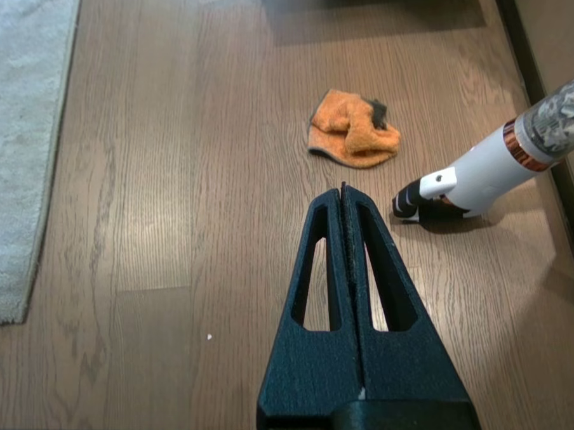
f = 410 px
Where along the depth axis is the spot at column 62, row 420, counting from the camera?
The spot at column 62, row 420 sits about 62.1 centimeters away.
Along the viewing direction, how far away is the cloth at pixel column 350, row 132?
It's roughly 70.2 centimeters from the lens.
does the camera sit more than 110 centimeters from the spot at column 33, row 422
no
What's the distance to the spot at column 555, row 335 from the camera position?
It's roughly 59.7 centimeters from the lens.
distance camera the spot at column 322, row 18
86.3 centimeters, roughly.
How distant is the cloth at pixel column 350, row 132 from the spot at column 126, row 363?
Just about 52.6 centimeters.
